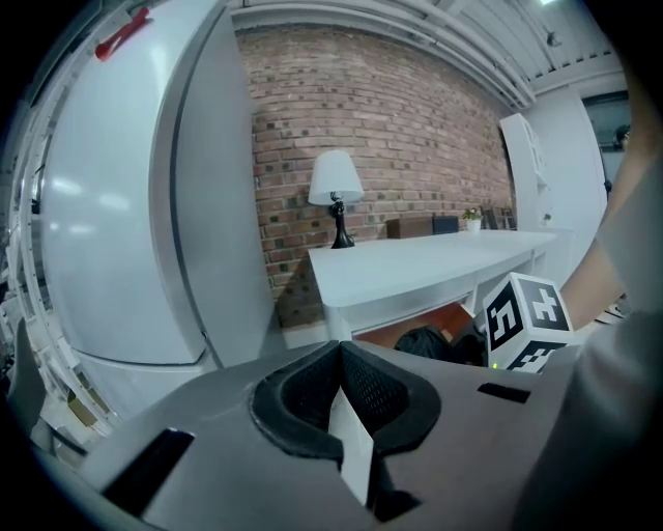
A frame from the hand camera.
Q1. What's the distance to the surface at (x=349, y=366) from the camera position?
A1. 9.0 cm.

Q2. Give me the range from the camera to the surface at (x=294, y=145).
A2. 62.0 cm.

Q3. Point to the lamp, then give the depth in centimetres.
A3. (x=336, y=197), 57.5 cm

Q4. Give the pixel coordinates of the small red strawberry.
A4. Not in this picture.

